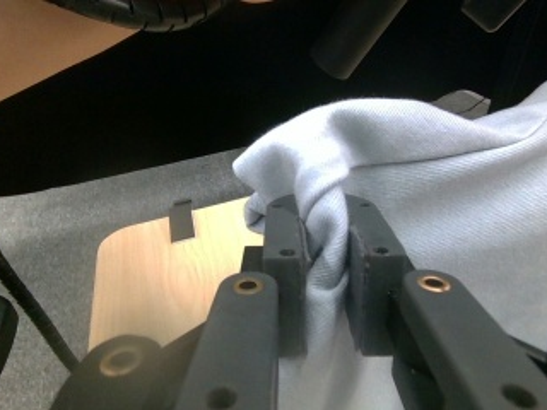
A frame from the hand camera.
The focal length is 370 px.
Prompt: If I'm looking through this camera, how far away is the point at (x=192, y=292)? Reply in plain English.
Response: The distance between the lens and the point at (x=192, y=292) is 0.9 feet.

Prompt: How much distance lies between the point at (x=272, y=310) and the point at (x=192, y=292), point to point? Reply in plain English.
Response: The point at (x=192, y=292) lies at a distance from the point at (x=272, y=310) of about 0.7 feet.

Prompt: Report the point-to-point distance between the point at (x=28, y=279) and the point at (x=139, y=217). Reply in plain English.
Response: The distance of the point at (x=28, y=279) from the point at (x=139, y=217) is about 1.3 feet.

Prompt: What's the distance from my viewpoint to the point at (x=224, y=161)? Reply in plain English.
Response: The point at (x=224, y=161) appears at a camera distance of 5.5 feet.

Prompt: between the point at (x=272, y=310) and the point at (x=28, y=279) which is further from camera
Reply in plain English.
Response: Out of the point at (x=272, y=310) and the point at (x=28, y=279), the one further from the camera is the point at (x=28, y=279).

Prompt: Work out how far the point at (x=164, y=70) is from the camera's viewpoint. Reply in plain English.
Response: The point at (x=164, y=70) has a depth from the camera of 4.0 feet.

Prompt: How far from the camera would you say the point at (x=139, y=217) is? Reply in plain English.
Response: The camera is separated from the point at (x=139, y=217) by 4.7 feet.

Prompt: The point at (x=332, y=238) — depth? Reply in plain English.
Response: From the viewpoint of this photo, the point at (x=332, y=238) is 0.3 feet away.

